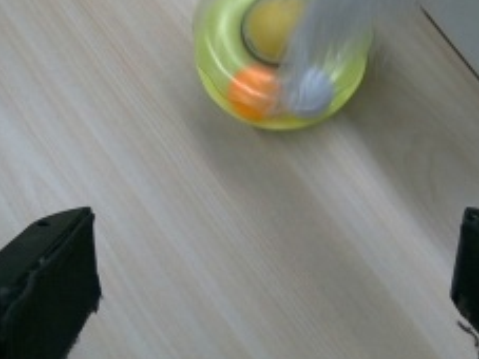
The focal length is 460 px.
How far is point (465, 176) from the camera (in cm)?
25.2
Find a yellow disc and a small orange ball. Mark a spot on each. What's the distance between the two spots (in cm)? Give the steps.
Yellow disc: at (275, 13), depth ~ 21.0 cm
Small orange ball: at (254, 91), depth ~ 21.2 cm
Difference in the image plane ~ 3.7 cm
Depth difference = 21.2 - 21.0 = 0.2 cm
Straight-line distance = sqrt(difference in the image plane**2 + depth difference**2) = sqrt(3.7**2 + 0.2**2) = 3.7 cm
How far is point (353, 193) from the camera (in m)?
0.255
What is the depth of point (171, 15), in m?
0.277
